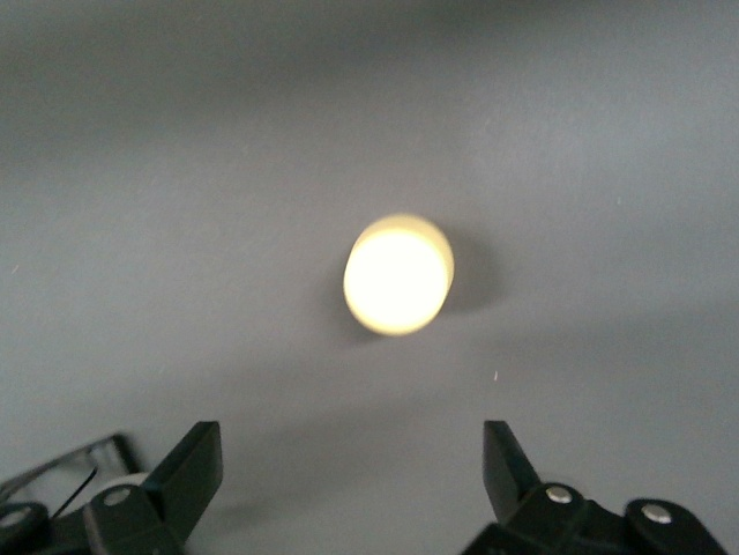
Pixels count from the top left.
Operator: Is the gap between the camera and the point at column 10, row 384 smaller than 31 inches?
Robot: yes
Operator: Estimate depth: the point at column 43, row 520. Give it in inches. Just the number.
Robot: 3.9
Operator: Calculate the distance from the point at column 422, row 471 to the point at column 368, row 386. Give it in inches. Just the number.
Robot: 3.1
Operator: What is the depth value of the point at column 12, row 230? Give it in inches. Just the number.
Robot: 13.3
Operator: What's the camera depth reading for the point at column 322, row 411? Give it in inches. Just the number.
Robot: 13.5
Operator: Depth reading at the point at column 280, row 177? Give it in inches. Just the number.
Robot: 12.8
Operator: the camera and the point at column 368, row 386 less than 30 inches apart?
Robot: yes
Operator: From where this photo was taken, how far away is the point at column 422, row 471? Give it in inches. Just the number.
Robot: 13.6
